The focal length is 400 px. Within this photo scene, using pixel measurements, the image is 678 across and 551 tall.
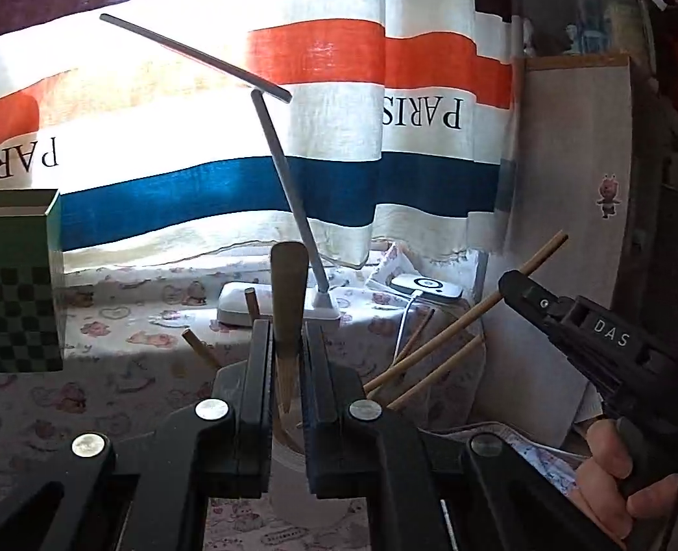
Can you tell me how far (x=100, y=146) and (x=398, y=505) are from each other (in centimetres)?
43.5

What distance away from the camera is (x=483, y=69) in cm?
44.4

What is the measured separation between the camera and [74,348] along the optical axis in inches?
11.67

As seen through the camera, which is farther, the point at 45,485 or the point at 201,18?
the point at 201,18

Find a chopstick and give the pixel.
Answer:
(287,289)

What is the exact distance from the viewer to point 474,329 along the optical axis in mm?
547

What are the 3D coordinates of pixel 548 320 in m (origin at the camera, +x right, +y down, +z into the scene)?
(0.117, 0.028, 0.199)

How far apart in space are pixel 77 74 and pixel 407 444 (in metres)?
0.455

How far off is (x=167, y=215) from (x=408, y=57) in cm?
33.9

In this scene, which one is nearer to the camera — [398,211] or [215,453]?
[215,453]

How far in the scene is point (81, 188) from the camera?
359mm

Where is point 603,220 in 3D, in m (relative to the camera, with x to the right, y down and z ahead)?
(0.319, -0.054, 0.398)

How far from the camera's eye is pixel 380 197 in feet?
1.601

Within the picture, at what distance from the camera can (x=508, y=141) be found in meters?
0.474

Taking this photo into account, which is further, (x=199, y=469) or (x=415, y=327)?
(x=415, y=327)

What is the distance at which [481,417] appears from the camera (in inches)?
22.56

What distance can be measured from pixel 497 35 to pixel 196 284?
51.1 centimetres

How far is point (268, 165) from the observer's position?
0.427 metres
